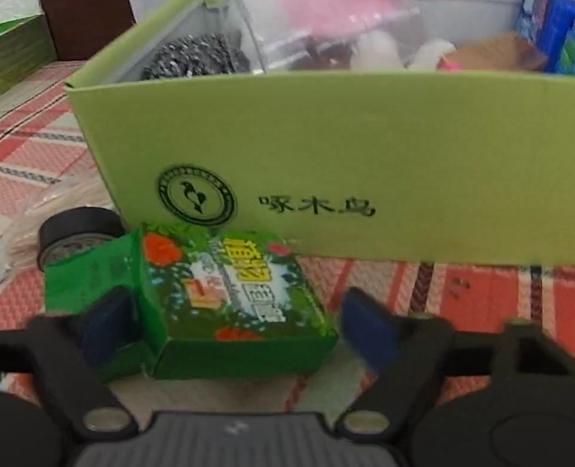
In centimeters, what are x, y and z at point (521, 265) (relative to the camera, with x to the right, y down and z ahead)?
(10.1, 1.6, 17.1)

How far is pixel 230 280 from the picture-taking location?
0.133 metres

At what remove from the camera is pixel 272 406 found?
0.139 meters

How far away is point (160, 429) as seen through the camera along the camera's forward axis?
56 mm

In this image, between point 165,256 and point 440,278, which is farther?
point 440,278

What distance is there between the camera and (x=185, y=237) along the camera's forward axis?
0.141 m

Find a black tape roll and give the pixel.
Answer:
[78, 237]

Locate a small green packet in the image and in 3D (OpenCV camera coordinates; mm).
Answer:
[235,306], at (-14, 21, 125)

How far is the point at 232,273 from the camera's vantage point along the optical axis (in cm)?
13.6

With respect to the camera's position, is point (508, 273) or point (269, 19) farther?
point (269, 19)

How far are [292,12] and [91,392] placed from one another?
8.85 inches

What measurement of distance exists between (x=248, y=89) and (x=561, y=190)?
0.389ft

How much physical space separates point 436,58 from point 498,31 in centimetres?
6.2

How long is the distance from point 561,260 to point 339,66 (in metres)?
0.148

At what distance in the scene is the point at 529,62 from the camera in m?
0.166

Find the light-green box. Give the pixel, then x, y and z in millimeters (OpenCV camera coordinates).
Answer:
(414,169), at (44, -21, 148)

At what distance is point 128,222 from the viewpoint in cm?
20.3

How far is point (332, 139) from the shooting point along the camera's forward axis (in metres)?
0.146

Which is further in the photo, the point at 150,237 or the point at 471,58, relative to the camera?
the point at 471,58

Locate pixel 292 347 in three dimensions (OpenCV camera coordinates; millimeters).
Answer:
(2, 32, 123)
